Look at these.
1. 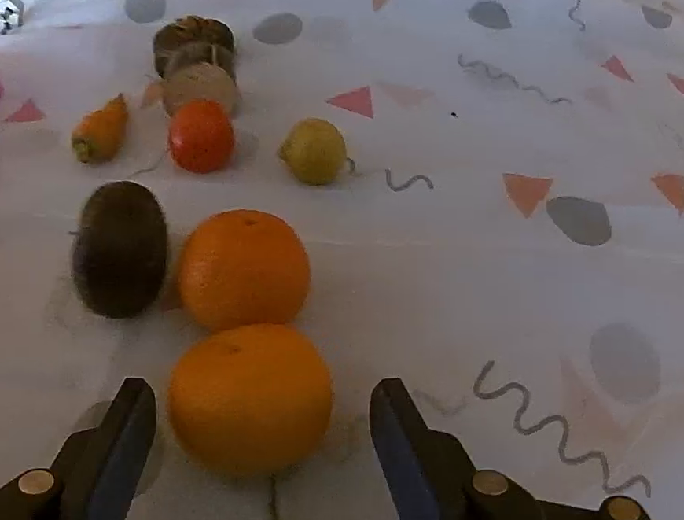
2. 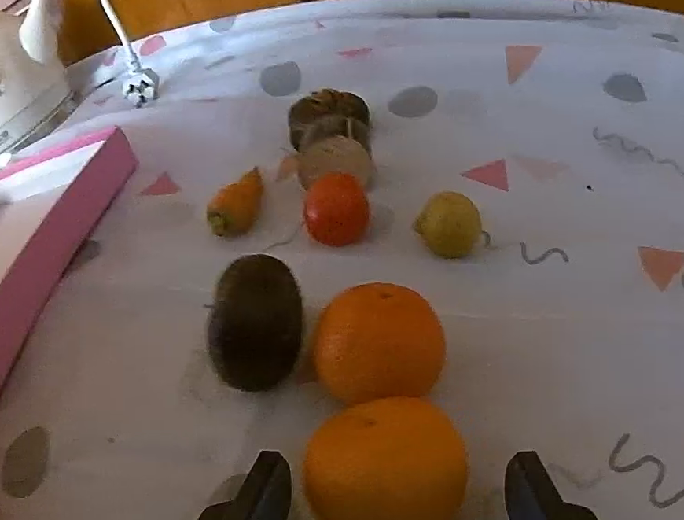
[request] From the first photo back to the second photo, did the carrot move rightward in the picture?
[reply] yes
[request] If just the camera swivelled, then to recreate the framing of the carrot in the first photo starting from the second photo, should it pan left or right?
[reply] right
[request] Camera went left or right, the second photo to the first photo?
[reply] right
